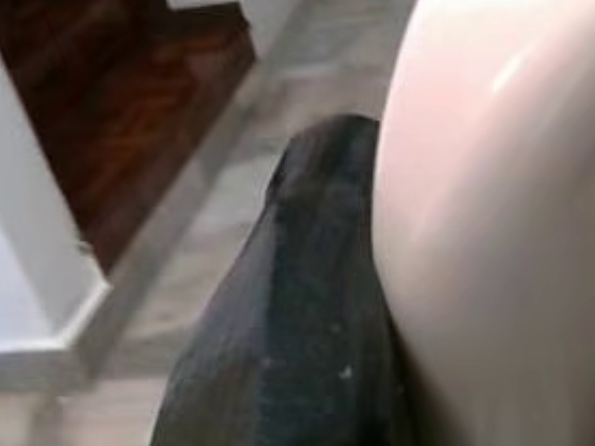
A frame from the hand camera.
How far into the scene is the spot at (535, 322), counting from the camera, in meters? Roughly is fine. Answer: 0.06 m.
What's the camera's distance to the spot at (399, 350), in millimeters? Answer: 64 mm.
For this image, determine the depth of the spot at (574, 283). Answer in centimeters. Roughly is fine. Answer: 6 cm.
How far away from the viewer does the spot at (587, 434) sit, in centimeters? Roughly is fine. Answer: 7 cm.
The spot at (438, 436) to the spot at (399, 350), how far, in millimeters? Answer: 8 mm.
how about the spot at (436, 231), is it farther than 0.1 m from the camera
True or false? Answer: False.
